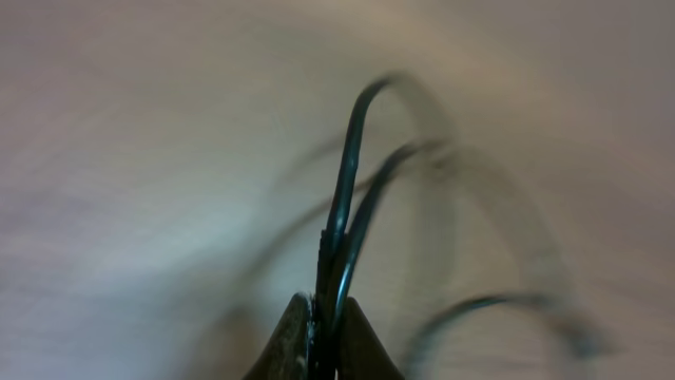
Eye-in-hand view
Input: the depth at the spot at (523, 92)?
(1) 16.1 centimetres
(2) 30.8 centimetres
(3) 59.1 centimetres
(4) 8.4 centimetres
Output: 2
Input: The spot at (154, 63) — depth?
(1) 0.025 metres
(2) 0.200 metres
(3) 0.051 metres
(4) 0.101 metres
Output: 2
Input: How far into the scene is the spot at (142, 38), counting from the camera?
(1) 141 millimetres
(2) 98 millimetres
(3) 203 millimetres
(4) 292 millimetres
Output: 3
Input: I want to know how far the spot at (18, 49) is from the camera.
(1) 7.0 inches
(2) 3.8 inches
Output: 1
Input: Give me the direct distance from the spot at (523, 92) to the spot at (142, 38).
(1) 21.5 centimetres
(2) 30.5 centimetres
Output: 2
